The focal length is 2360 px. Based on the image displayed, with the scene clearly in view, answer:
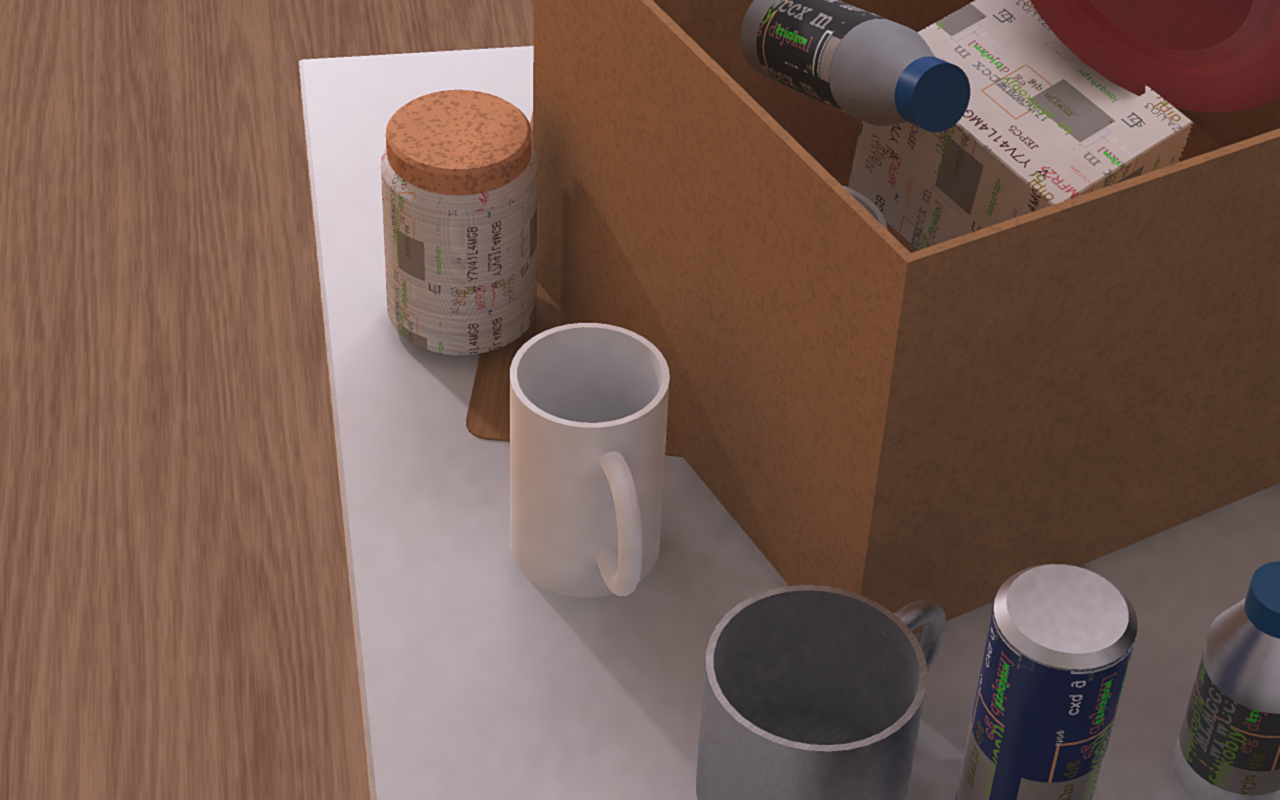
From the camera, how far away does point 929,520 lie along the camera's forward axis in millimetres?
988

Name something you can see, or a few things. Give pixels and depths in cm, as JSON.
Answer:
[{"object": "jar", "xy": [460, 222], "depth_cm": 110.3}]

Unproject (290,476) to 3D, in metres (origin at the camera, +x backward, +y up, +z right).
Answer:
(-2.436, -0.079, -0.361)

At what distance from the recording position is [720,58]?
1.18 metres

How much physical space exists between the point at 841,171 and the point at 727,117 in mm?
320

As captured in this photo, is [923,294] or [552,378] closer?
[923,294]

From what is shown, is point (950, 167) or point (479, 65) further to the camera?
point (479, 65)

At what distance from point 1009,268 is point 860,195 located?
208mm

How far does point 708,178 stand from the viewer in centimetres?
100.2

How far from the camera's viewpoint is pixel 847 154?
127.5cm

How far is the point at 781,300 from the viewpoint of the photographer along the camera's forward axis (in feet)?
3.21

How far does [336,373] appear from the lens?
115.4 cm

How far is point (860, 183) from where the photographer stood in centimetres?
114.1

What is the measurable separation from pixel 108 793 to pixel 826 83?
131.5 cm

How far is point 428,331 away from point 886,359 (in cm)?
30.9

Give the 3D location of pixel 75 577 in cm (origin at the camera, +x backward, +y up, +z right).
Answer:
(-231.8, -17.4, -55.5)

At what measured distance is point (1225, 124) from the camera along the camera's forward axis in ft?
4.30
